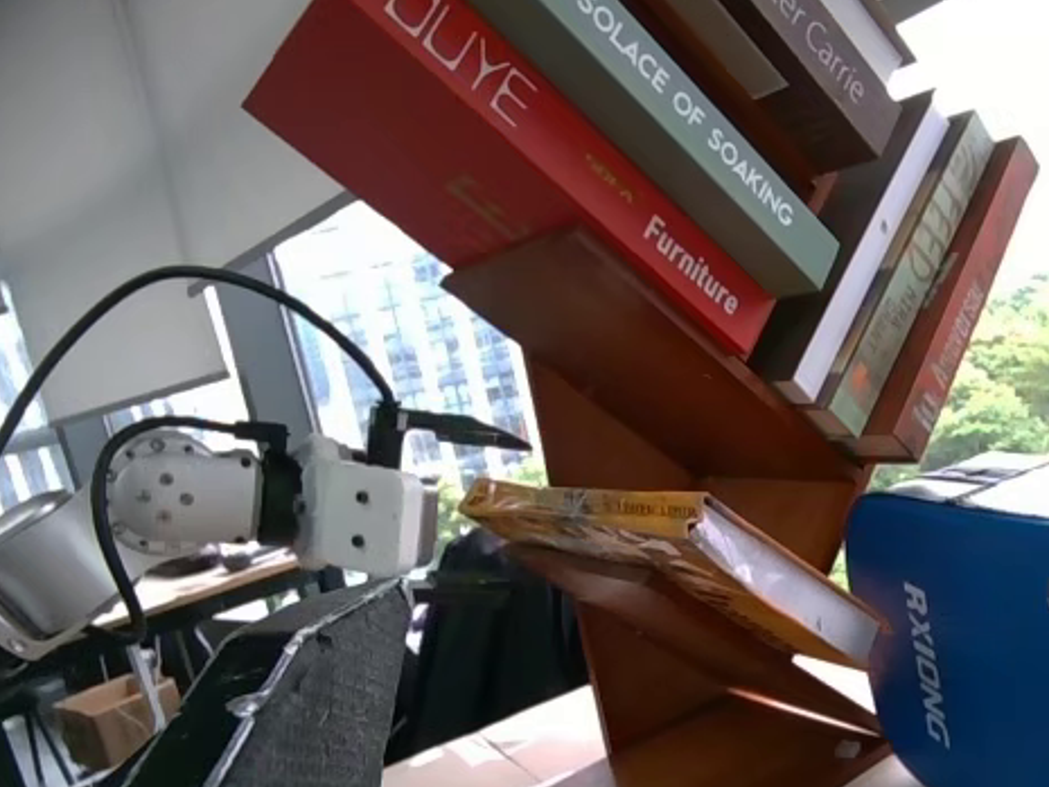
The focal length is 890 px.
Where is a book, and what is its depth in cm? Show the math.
Position in the image: (556, 10)
Endpoints: (614, 141), (682, 71)
Size in the image = sqrt((682 - 614)^2 + (141 - 71)^2) = 98 px
Actual size ≈ 3.8 cm
Distance from the camera = focal length * actual size / size in the image = 890 * 3.8 / 98 = 34.5 cm
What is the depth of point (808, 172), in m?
0.445
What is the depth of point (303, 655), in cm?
7.3
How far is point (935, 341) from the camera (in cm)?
45.5
